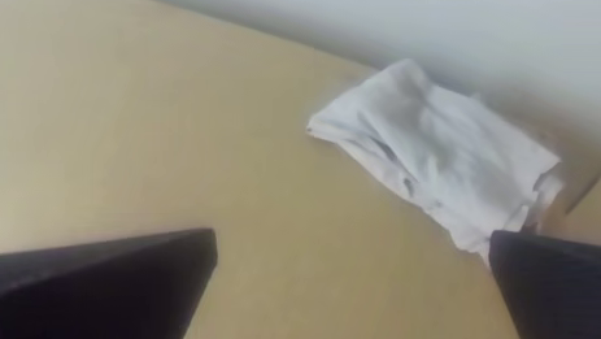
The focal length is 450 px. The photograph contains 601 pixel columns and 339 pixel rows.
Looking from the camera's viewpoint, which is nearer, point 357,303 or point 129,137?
point 357,303

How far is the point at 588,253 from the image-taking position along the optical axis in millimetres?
68

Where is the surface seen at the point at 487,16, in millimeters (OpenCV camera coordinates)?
(320, -263, 689)

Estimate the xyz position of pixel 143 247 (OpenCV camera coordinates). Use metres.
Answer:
(-0.031, 0.016, 0.084)

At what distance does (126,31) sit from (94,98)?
143mm

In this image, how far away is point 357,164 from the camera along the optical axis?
0.500 meters

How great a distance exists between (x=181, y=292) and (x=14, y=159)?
44.6 cm

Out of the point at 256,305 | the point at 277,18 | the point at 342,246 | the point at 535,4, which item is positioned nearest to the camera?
the point at 256,305

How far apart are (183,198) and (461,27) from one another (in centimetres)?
56.2

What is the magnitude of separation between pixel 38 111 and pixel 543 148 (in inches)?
24.04

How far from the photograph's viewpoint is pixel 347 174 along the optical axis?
1.604ft

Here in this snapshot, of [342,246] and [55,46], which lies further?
[55,46]

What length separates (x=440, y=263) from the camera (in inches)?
16.93

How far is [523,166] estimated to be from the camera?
0.462m

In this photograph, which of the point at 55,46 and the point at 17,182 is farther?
the point at 55,46

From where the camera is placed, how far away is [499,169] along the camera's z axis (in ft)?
1.512

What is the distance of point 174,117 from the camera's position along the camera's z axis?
1.655 feet

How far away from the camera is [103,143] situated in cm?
46.4

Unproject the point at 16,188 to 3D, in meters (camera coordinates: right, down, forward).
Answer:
(-0.304, 0.028, 0.405)

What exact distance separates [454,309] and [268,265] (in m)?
0.182

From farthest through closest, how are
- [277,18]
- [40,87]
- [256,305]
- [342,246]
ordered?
[277,18]
[40,87]
[342,246]
[256,305]

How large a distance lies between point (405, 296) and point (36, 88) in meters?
0.500

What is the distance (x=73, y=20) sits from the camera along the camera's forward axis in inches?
23.46
